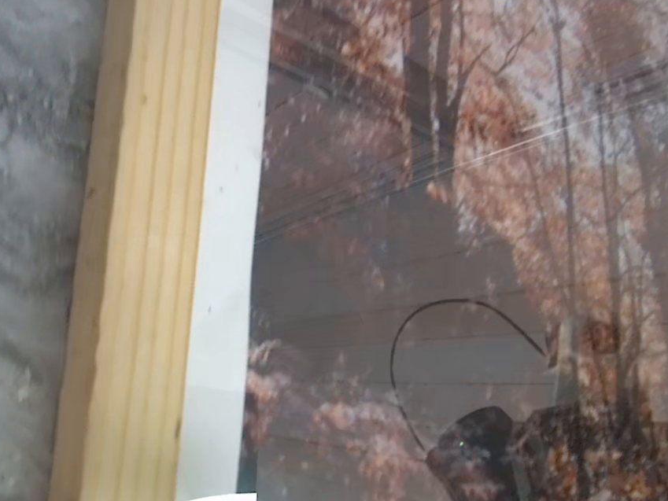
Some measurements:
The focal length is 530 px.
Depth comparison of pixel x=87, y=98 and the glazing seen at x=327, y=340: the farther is the glazing seen at x=327, y=340.
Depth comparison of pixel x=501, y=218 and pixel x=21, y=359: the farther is pixel x=501, y=218.
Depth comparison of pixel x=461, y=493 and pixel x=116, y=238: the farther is pixel x=461, y=493.
